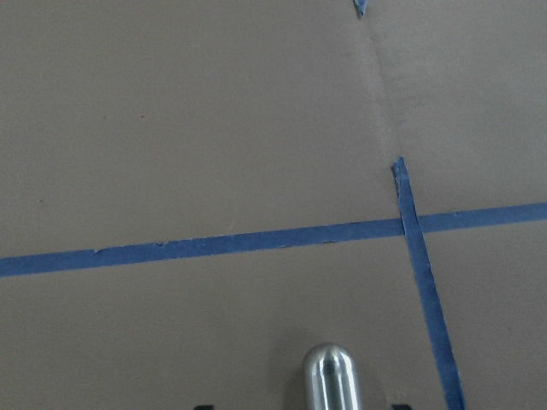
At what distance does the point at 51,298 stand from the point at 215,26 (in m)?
0.19

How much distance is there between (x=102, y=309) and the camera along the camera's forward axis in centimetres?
19.6

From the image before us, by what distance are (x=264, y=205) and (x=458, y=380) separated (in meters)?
0.13

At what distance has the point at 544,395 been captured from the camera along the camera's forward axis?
7.62 inches

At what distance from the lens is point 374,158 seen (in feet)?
0.76

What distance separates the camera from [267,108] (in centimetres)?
24.0

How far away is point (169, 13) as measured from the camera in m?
0.26

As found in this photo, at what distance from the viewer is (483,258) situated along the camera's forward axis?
8.49 inches

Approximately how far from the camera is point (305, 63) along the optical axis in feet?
0.83

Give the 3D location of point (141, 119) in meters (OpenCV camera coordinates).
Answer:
(-0.078, -0.052, 0.233)

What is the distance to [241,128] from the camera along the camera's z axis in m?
0.23

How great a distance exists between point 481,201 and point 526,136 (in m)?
0.06

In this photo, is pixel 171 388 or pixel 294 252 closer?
pixel 171 388

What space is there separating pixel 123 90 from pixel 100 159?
0.153ft

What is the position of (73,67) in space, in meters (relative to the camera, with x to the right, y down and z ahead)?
(-0.122, -0.086, 0.242)

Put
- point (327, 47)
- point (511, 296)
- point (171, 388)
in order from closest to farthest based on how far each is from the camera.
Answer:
point (171, 388) → point (511, 296) → point (327, 47)

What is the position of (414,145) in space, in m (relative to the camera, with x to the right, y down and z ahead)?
(0.084, -0.037, 0.237)

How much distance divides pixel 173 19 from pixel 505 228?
0.24 metres

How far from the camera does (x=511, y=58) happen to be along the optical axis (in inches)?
10.34

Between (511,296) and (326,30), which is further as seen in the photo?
(326,30)

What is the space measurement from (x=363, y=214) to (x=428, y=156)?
0.182 feet

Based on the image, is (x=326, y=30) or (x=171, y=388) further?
(x=326, y=30)

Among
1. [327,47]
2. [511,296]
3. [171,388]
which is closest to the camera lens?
[171,388]
